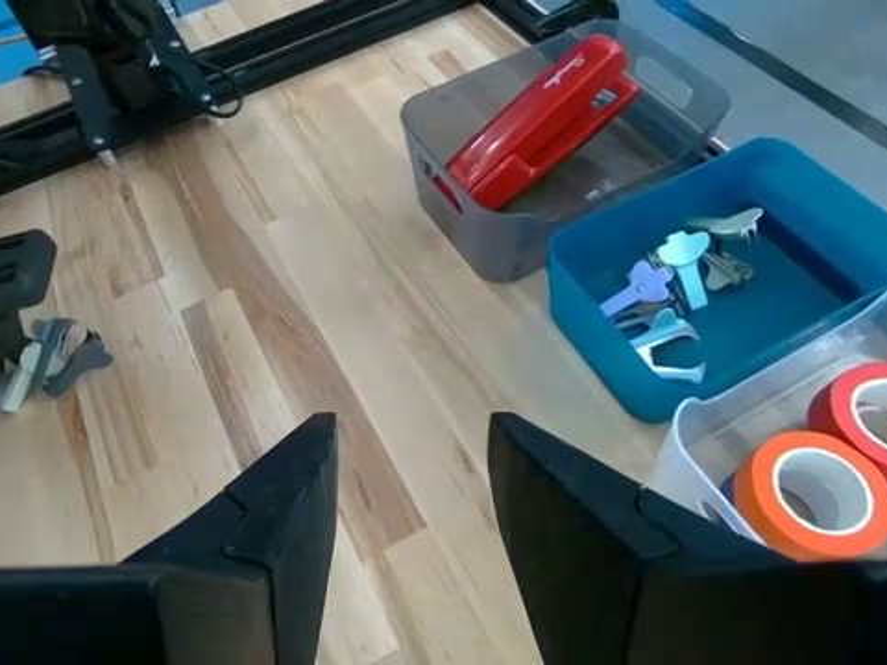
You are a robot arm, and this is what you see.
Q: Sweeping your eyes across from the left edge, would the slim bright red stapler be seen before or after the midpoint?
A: after
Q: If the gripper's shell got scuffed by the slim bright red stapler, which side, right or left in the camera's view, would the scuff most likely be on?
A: right
